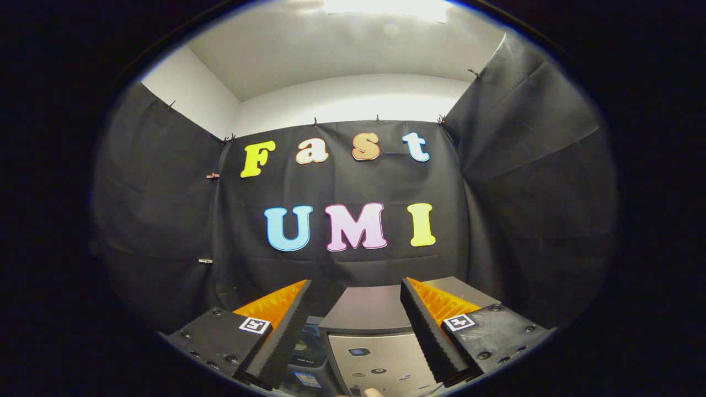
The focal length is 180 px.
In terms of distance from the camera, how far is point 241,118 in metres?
1.56

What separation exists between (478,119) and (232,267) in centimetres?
190.5

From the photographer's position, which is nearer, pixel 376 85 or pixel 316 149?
pixel 316 149

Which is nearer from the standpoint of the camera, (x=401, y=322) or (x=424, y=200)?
(x=401, y=322)

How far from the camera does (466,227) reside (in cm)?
96.9

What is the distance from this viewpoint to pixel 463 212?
100.1 cm

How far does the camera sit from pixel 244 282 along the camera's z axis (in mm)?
934

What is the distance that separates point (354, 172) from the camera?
3.825 ft

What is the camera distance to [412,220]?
1050mm

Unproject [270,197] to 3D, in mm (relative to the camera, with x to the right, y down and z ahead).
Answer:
(-582, -69, 1112)

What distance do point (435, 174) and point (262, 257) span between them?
4.219 ft

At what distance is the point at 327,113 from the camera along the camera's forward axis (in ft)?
4.72

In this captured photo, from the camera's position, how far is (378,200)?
3.622 feet

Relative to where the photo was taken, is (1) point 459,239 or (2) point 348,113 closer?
(1) point 459,239

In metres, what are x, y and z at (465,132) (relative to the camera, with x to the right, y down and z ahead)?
(0.703, -0.555, 0.935)

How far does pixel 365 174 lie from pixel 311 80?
1.84 meters

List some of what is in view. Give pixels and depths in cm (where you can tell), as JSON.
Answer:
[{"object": "black cloth wall", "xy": [341, 265], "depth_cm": 99.2}, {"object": "washing machine", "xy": [380, 358]}]

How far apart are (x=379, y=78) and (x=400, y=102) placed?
2.140 ft
